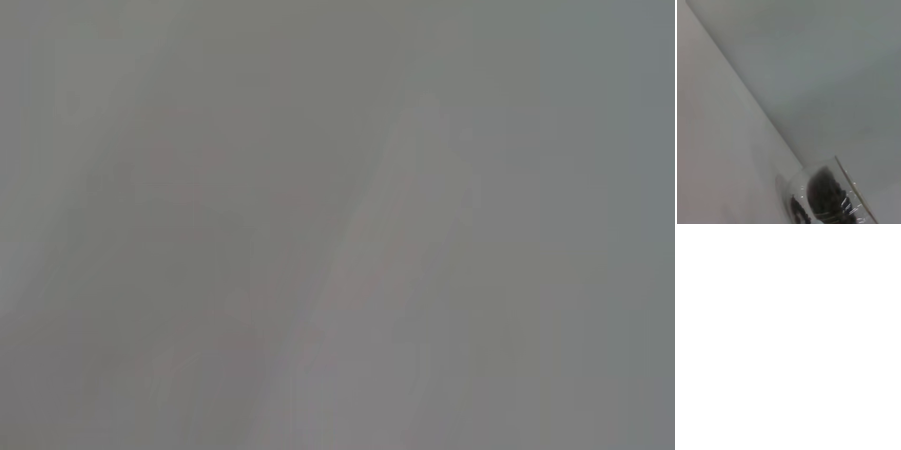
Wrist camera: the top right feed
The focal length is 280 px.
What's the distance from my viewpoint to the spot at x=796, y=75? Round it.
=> From the look of it, the spot at x=796, y=75 is 53 cm from the camera.
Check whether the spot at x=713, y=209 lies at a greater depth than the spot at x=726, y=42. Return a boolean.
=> false
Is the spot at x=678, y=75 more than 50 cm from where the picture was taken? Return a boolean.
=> false
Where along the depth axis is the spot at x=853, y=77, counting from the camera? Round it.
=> The z-distance from the camera to the spot at x=853, y=77 is 54 cm.
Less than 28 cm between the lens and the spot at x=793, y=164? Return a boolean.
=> false
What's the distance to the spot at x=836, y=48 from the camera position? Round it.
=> The spot at x=836, y=48 has a depth from the camera of 52 cm.
